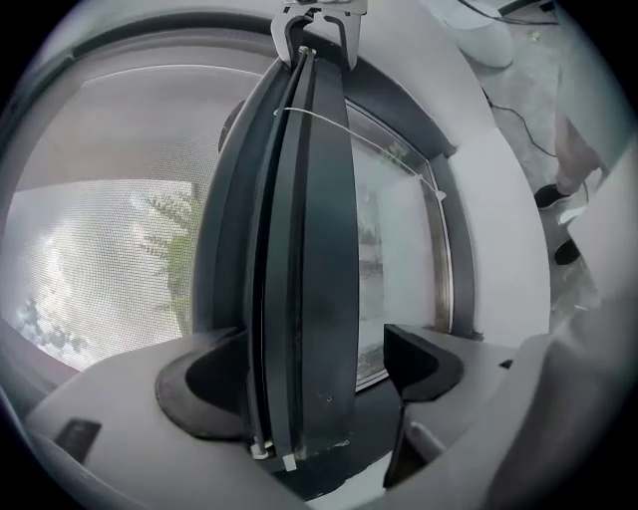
**is point (255, 343) behind the bar at (295, 250) depth-wise
Reply YES or NO.**
NO

**Find the depth of point (220, 136). I need it in m. Number only.**
0.148

**Is point (259, 296) farther from the camera than point (286, 137)? Reply YES or NO.**
NO

**how far apart the bar at (295, 250) and point (449, 179)
I need it in m. Number only.**
0.718

**Estimate how far from the lens point (311, 278) is. I need it in m. Number only.**
0.124

**depth of point (289, 161)
I need it in m. Number only.**
0.113

